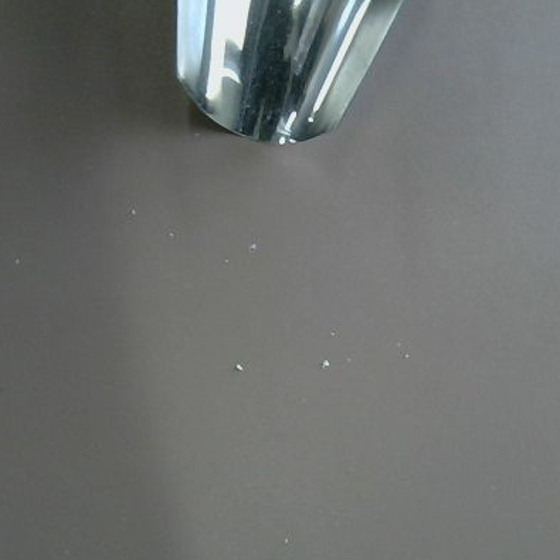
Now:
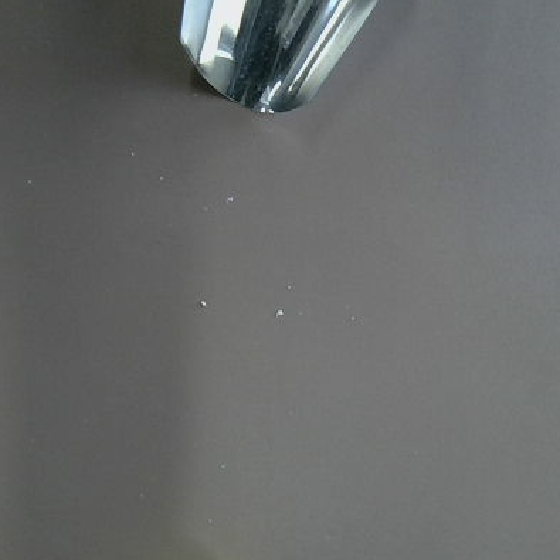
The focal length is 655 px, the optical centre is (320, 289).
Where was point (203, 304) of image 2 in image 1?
[239, 367]
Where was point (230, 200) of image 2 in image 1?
[253, 248]
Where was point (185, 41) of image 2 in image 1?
[181, 76]
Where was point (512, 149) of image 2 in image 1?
[555, 146]
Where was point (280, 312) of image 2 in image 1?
[325, 362]
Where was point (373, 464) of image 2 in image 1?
[449, 509]
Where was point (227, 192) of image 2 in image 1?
[248, 239]
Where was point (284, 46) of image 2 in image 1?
[296, 67]
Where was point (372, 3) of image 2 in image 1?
[393, 6]
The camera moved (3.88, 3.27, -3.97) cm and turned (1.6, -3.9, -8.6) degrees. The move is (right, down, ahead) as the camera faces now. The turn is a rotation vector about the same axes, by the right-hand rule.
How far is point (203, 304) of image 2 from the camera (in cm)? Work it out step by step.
Match in image 1: (239, 367)
Lens distortion: small
Corrected for the turn = (239, 367) rotated by (-1.6, 3.9, 8.6) degrees = (272, 375)
Parallax in y = 375 - 304 = 71 px
Pixels from centre = 375 - 289 = 86 px
Depth = (focal length * move down - pixels from centre * move ahead) / parallax = (655 * 3.27 - 86 * (-3.97)) / 71 = (2141.85 - (-341.42)) / 71 = 2483.27 / 71 = 35.0 cm
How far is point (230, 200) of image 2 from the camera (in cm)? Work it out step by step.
Match in image 1: (253, 248)
Lens distortion: small
Corrected for the turn = (253, 248) rotated by (-1.6, 3.9, 8.6) degrees = (303, 260)
Parallax in x = 303 - 230 = 73 px
Pixels from centre = 303 - 320 = -17 px
Depth = (focal length * move right - pixels from centre * move ahead) / parallax = (655 * 3.88 - (-17) * (-3.97)) / 73 = (2541.4 - 67.49) / 73 = 2473.91 / 73 = 33.9 cm
